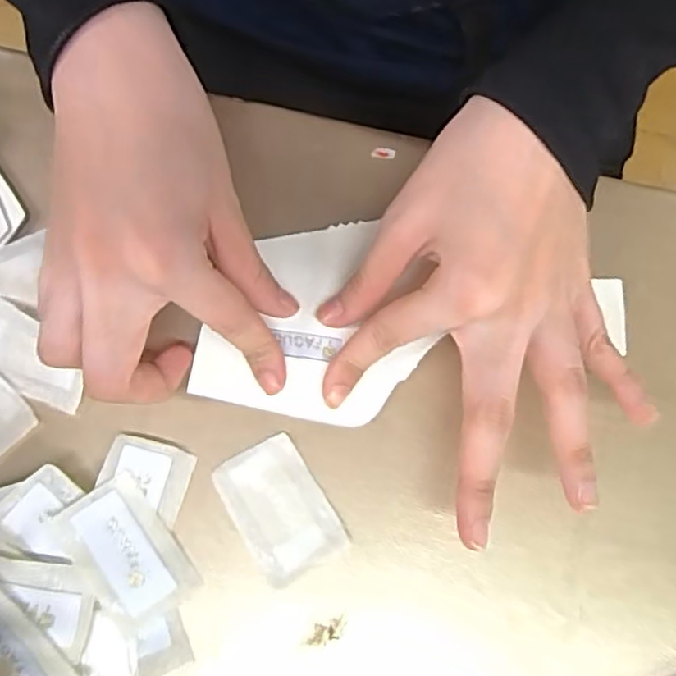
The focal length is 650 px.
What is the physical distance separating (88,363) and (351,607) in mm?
138

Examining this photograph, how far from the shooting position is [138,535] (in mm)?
257

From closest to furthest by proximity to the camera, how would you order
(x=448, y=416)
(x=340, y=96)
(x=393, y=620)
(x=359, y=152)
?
(x=393, y=620)
(x=448, y=416)
(x=359, y=152)
(x=340, y=96)

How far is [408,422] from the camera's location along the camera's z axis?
0.277 m

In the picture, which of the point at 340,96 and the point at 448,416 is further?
the point at 340,96

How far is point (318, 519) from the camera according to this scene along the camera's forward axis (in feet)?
0.859

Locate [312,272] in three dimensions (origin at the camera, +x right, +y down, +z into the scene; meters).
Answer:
(-0.012, -0.029, 0.291)

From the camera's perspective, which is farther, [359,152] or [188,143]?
[359,152]

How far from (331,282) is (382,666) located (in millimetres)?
159

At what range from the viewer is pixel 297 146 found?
12.35 inches

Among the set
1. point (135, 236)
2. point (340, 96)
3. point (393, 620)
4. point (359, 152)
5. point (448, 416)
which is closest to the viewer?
point (135, 236)

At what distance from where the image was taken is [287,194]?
0.307 meters

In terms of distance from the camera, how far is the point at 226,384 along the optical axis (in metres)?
0.274

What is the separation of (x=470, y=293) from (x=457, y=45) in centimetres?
18.0

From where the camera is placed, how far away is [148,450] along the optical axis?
0.872ft

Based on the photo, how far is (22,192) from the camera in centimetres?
30.0

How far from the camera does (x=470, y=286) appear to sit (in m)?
0.233

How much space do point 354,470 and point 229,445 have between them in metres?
0.054

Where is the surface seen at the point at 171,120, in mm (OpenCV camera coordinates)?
(-59, -78, 231)

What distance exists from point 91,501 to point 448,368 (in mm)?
156

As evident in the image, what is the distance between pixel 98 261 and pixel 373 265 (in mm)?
106

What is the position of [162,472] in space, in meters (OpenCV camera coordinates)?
(-0.072, 0.055, 0.264)

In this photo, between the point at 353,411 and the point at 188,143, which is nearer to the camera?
the point at 188,143
